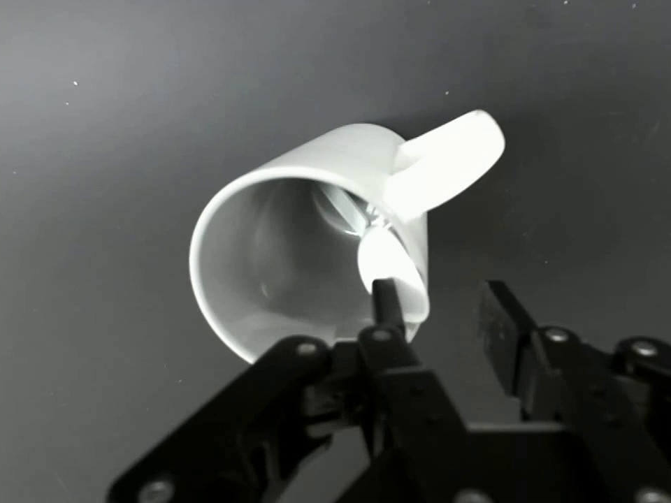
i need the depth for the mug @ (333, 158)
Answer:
7.4 inches
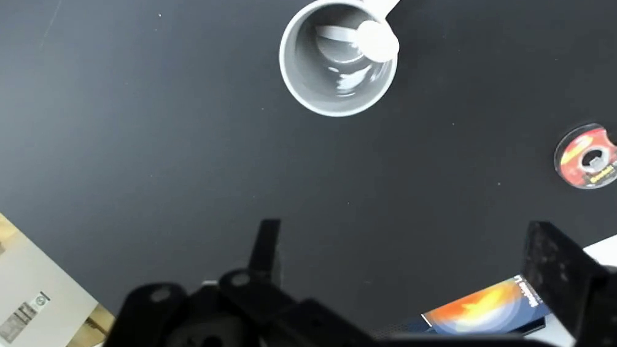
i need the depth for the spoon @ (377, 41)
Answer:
12.7 inches
